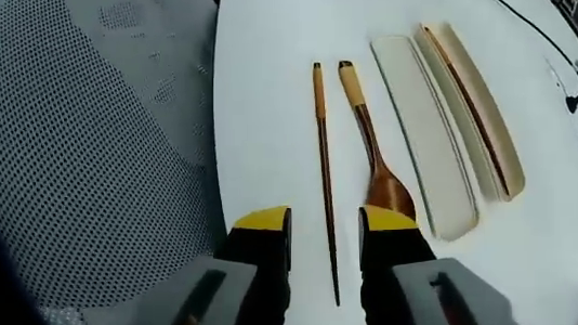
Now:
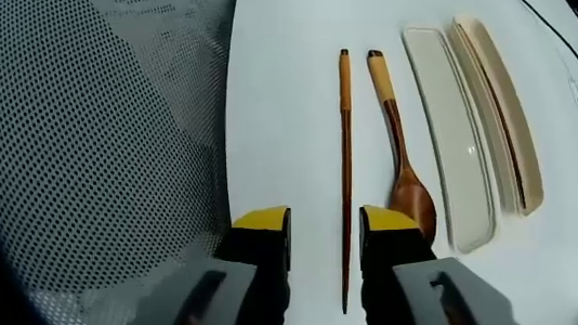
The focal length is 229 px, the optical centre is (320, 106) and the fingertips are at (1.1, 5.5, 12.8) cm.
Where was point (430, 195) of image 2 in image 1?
[406, 189]
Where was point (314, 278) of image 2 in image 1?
[306, 277]
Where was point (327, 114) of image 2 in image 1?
[304, 123]
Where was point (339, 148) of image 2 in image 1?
[317, 154]
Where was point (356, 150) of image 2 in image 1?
[333, 154]
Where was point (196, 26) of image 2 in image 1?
[180, 48]
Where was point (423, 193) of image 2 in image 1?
[399, 187]
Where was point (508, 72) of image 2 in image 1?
[477, 68]
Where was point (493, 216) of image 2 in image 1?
[474, 204]
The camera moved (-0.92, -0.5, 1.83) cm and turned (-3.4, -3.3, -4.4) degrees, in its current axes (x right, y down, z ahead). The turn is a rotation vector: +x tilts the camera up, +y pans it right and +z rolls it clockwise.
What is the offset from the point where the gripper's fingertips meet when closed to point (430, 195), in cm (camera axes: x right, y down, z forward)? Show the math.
In image 1: (406, 189)
Lens distortion: too large to triangulate
Depth ≈ 16.0 cm
Right of the camera ≈ 8.8 cm
Down from the camera ≈ 7.2 cm
Offset = (right, down, depth) - fingertips = (8.8, 7.2, 16.0) - (1.1, 5.5, 12.8) = (7.7, 1.7, 3.2) cm
Would the fingertips close on that exact spot? no
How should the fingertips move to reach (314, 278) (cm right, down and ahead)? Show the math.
In image 1: (306, 277)
Lens distortion: too large to triangulate
Depth ≈ 13.7 cm
Right of the camera ≈ -0.5 cm
Down from the camera ≈ 13.1 cm
Offset = (right, down, depth) - fingertips = (-0.5, 13.1, 13.7) - (1.1, 5.5, 12.8) = (-1.6, 7.6, 0.9) cm
Would the fingertips close on that exact spot? no
